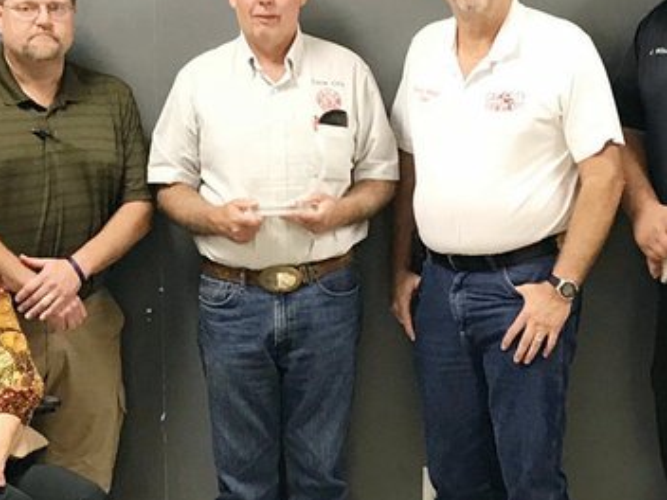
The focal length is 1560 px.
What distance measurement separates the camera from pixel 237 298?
3674 mm

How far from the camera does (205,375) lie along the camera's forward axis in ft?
12.7

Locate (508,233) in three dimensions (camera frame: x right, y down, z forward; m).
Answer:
(0.39, -0.03, 3.47)

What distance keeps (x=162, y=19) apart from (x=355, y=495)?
1287 millimetres

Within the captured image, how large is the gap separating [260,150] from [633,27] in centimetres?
99

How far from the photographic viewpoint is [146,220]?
3731 millimetres

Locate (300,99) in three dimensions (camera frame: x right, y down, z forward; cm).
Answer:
(-8, -35, 365)

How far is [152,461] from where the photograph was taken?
3959 mm

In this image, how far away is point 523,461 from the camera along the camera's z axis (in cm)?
347

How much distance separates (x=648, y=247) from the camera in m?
3.59

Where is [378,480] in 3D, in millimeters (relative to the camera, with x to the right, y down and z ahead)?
(114, 589, 3972)

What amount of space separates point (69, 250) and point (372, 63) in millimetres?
887

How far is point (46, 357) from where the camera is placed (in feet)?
12.0

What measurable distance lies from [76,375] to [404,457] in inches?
34.1

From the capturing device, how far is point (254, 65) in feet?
12.0

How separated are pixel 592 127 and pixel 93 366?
1.30 meters

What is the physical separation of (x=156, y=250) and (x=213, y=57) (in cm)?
53

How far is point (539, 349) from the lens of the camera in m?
3.46
